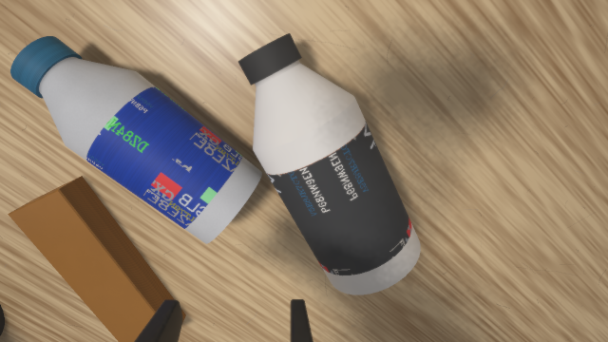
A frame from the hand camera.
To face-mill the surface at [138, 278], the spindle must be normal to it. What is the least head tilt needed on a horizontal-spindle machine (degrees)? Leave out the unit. 0
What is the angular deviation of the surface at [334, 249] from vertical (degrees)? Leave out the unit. 64
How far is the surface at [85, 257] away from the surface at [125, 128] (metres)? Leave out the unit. 0.111
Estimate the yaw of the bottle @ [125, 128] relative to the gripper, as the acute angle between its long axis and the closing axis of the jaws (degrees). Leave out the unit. 40
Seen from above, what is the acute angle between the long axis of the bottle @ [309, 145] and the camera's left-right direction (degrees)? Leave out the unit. 63
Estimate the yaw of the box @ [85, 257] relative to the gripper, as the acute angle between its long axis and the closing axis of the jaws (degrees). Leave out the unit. 64
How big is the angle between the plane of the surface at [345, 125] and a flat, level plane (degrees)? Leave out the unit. 40
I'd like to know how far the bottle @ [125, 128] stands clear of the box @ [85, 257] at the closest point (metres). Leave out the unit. 0.035
